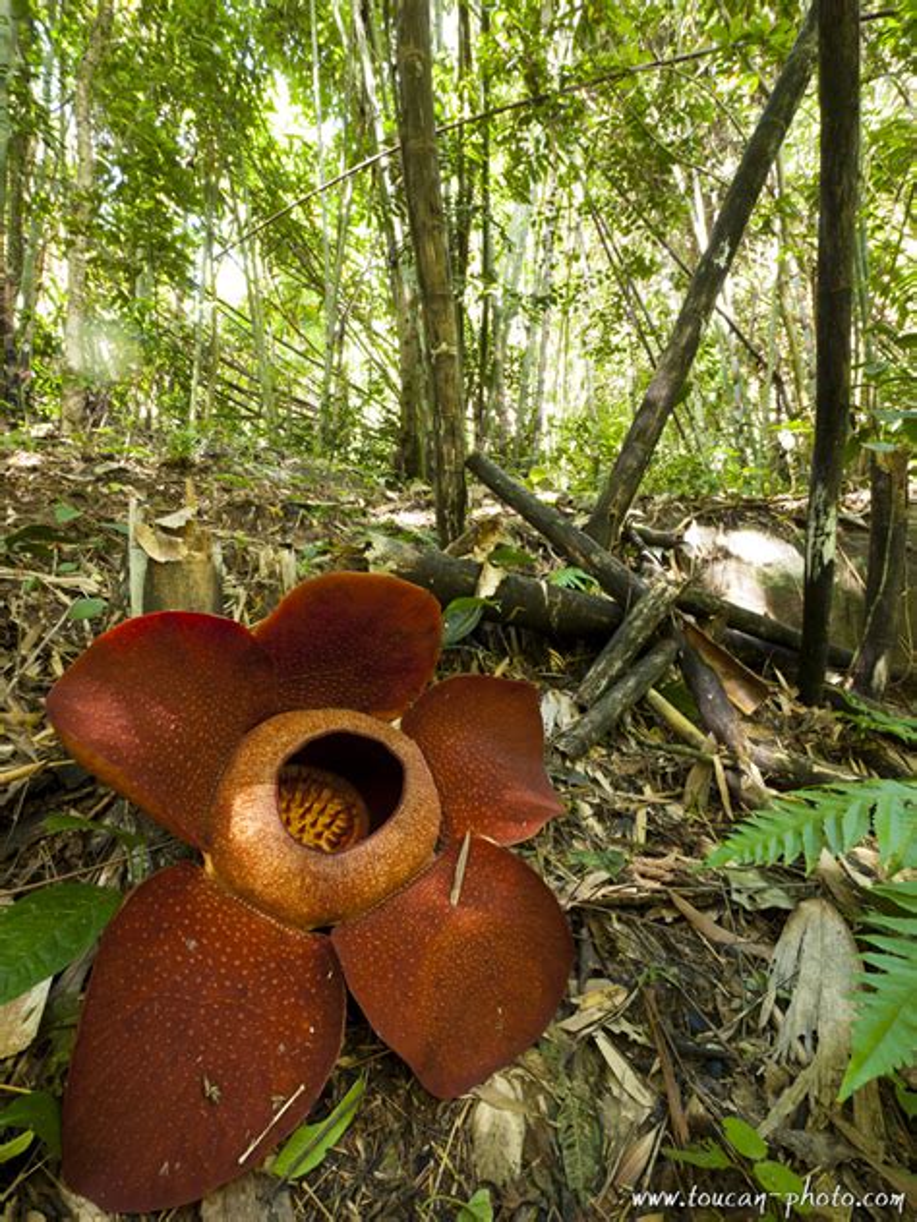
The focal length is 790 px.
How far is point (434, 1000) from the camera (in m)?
0.838
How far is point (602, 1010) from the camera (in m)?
0.954
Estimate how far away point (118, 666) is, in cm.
88.1
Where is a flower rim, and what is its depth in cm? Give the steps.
Location: (304, 867)
Endpoints: (211, 840), (440, 813)
Size in the image = sqrt((440 - 211)^2 + (840 - 813)^2) = 231 px
Physical size: about 25.8 cm
Depth = focal length * physical size / size in the image = 790 * 25.8 / 231 = 88.2 cm
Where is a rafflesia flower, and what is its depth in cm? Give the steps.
Location: (298, 871)
Endpoints: (182, 1201), (409, 586)
Size in the image = sqrt((409 - 182)^2 + (1201 - 586)^2) = 656 px
Physical size: about 73.0 cm
Depth = focal length * physical size / size in the image = 790 * 73.0 / 656 = 87.9 cm
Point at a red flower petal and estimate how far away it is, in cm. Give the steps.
Location: (196, 1045)
Endpoints: (118, 1211), (258, 913)
Size in the image = sqrt((258 - 118)^2 + (1211 - 913)^2) = 329 px
Physical size: about 31.6 cm
Depth = focal length * physical size / size in the image = 790 * 31.6 / 329 = 75.9 cm
